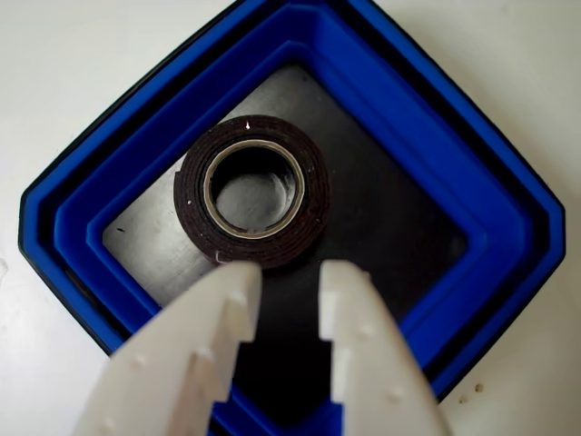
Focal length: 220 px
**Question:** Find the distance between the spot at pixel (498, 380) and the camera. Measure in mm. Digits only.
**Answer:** 162

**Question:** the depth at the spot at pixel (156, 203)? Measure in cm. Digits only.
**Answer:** 15.7

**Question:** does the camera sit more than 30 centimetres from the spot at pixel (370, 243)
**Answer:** No

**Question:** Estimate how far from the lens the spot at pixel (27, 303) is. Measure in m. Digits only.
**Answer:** 0.153

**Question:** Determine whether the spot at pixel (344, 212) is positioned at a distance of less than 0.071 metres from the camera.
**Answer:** No

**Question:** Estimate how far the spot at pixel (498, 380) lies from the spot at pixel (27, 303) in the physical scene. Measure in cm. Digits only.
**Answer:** 34.4

